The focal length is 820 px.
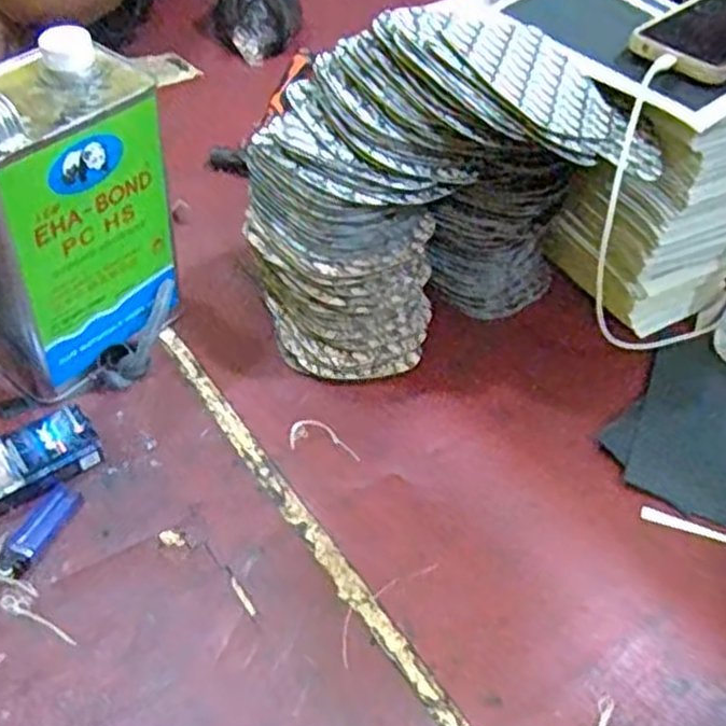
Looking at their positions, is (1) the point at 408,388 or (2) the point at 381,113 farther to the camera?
(1) the point at 408,388

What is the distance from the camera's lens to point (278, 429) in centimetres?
71.2

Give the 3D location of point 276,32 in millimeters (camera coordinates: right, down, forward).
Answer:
(-125, -475, 1164)

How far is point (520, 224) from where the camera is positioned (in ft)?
2.501

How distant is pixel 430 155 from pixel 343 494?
282mm

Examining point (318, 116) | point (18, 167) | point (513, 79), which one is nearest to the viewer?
point (18, 167)

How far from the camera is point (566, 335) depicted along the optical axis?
81.6cm

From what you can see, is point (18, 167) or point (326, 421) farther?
point (326, 421)

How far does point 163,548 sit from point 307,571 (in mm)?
112

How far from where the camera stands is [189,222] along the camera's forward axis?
35.71 inches

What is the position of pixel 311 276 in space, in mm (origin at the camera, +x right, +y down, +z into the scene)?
(-44, -74, 695)

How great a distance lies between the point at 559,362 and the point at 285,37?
0.674 metres

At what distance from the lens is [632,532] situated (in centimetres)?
66.6

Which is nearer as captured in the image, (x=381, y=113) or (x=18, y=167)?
(x=18, y=167)

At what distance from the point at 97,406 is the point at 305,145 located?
0.938 ft

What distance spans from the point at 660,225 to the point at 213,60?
76.9 cm

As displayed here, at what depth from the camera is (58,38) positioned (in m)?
0.613

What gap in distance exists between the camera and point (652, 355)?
0.797 metres

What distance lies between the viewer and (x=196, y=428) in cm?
70.2

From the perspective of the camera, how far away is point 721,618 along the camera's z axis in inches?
24.19

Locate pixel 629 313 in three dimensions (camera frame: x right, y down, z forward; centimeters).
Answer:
(26.0, -4.8, 80.8)

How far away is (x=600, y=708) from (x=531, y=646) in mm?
59

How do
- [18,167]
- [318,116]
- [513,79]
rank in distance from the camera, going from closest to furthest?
[18,167] < [513,79] < [318,116]
